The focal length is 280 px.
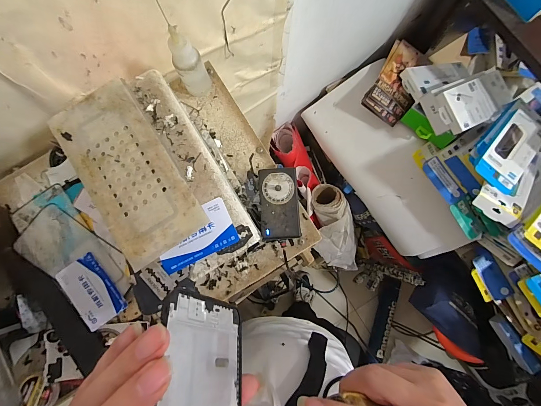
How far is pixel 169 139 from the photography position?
0.313m

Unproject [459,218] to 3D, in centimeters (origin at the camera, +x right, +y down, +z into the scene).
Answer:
(48.6, 4.0, 71.3)

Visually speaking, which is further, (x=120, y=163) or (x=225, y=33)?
(x=225, y=33)

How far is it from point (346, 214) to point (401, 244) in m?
0.190

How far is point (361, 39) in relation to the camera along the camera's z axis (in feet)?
2.462

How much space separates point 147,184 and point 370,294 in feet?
4.366

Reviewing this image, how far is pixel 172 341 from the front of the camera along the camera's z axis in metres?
0.152

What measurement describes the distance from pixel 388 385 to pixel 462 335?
2.968 feet

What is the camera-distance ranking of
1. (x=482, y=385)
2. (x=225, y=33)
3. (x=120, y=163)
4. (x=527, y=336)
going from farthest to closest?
(x=482, y=385) → (x=527, y=336) → (x=225, y=33) → (x=120, y=163)

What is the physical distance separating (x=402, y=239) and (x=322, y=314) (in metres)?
0.686

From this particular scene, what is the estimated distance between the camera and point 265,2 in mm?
449

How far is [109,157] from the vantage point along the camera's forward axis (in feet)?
0.841

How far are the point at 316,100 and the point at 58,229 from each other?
77.2 centimetres

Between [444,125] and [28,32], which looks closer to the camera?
[28,32]

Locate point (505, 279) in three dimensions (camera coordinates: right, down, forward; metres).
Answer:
(0.621, 0.202, 0.734)

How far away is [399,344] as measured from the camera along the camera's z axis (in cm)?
130.8

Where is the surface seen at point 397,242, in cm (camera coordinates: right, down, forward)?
(40.2, 12.5, 87.5)

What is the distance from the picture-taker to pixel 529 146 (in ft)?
2.020

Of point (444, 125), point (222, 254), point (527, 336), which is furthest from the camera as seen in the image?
point (527, 336)

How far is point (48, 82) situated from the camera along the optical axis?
14.50 inches

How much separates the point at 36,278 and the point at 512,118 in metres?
0.933

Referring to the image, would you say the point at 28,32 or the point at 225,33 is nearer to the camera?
the point at 28,32

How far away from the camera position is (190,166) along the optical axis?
1.012 feet
